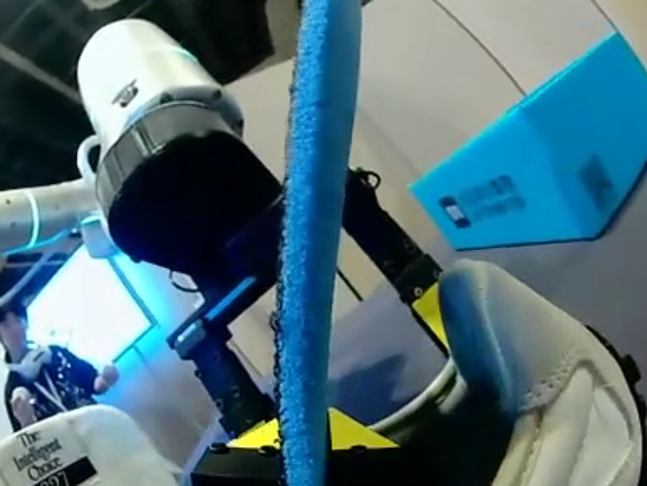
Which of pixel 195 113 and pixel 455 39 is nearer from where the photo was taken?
pixel 195 113

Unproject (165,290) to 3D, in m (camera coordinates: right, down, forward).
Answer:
(-0.901, 0.257, 1.853)

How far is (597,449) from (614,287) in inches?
7.85

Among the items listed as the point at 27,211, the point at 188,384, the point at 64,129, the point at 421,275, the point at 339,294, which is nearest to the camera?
the point at 421,275

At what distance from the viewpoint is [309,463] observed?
0.192 feet

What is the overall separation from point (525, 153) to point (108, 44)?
1.250 feet

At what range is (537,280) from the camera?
296 millimetres

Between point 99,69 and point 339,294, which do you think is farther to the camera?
point 339,294

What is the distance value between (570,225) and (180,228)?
0.341 metres

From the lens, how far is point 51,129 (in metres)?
3.385

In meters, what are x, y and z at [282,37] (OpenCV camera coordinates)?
(-0.578, -3.060, 4.573)

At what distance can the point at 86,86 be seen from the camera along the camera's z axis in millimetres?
214

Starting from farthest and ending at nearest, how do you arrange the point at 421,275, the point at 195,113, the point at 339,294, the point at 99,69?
the point at 339,294
the point at 99,69
the point at 421,275
the point at 195,113

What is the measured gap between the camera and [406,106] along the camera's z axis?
1817 millimetres

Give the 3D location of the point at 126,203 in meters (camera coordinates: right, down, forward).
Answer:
(-0.071, -0.016, 0.113)

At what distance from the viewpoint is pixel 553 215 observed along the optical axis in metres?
0.307

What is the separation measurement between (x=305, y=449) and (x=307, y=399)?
0.011m

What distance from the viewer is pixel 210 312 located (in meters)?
0.171

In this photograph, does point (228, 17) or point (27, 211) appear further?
point (228, 17)

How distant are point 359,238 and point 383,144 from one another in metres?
1.805

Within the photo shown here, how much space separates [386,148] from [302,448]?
6.277 feet

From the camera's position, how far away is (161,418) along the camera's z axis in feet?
5.542

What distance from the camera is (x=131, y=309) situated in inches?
69.07
